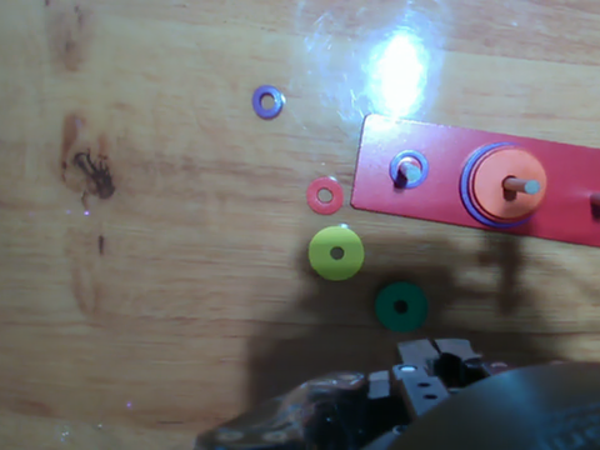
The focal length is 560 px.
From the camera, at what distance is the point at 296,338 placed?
381 millimetres

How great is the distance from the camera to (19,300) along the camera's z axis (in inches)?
15.64

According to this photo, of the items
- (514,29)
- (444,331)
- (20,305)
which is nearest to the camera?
(514,29)

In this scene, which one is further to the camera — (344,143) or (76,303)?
(76,303)

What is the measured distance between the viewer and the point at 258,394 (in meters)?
0.39

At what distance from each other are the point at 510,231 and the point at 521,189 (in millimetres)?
68

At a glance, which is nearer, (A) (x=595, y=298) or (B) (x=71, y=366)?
(A) (x=595, y=298)

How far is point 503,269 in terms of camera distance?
0.36 m

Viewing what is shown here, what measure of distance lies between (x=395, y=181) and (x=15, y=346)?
28.2 cm

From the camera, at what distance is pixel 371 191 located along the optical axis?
1.164 ft

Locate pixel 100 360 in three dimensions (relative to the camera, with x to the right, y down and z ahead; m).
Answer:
(-0.136, 0.093, 0.397)

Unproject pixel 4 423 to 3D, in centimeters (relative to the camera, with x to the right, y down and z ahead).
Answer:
(-20.6, 13.9, 41.0)

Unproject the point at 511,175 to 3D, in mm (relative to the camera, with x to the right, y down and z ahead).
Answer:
(122, -29, 321)

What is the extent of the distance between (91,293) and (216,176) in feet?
0.38

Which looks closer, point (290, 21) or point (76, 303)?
point (290, 21)

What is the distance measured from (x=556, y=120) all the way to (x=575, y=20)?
6.1 cm

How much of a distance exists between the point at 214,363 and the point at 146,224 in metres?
0.10

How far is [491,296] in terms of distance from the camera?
1.195 feet

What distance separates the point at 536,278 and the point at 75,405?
32.4 centimetres

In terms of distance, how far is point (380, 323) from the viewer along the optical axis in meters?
0.37

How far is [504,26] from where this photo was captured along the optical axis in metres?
0.34

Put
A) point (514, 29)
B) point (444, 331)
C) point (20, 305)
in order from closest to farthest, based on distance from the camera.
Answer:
point (514, 29) → point (444, 331) → point (20, 305)

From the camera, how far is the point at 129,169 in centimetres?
37.8
